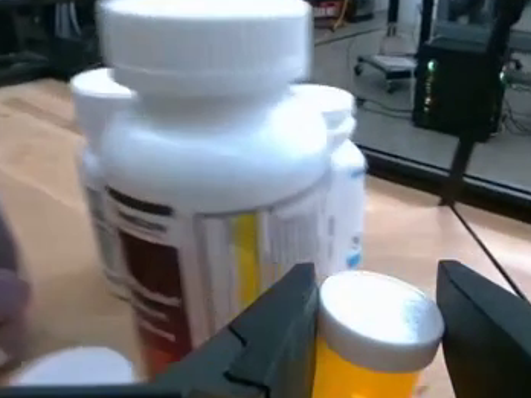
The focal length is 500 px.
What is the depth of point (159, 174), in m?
0.123
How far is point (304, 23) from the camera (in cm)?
13.4
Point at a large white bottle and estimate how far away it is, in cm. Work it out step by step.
Pixel: (215, 151)
Endpoints: (109, 188), (328, 158)
Apparent size = sqrt((328 - 109)^2 + (188 - 158)^2) = 221 px
True size: about 6.0 cm
Depth = focal length * true size / apparent size = 500 * 6.0 / 221 = 13.6 cm
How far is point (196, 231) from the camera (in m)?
0.129
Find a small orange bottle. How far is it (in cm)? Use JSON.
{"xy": [379, 320], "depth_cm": 9.3}
